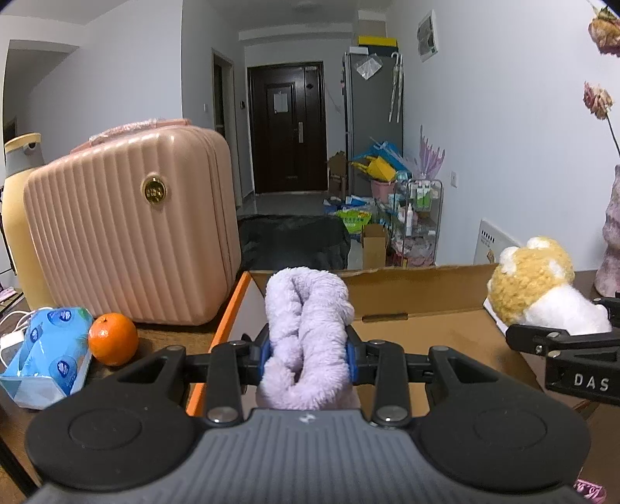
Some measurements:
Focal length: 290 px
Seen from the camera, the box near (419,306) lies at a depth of 0.34 m.
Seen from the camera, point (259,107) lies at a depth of 4.01 m.
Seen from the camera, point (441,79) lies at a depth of 1.46 m.
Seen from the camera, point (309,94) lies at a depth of 3.90 m.
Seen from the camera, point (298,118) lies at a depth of 4.08 m.
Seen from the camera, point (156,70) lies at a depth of 1.91 m.
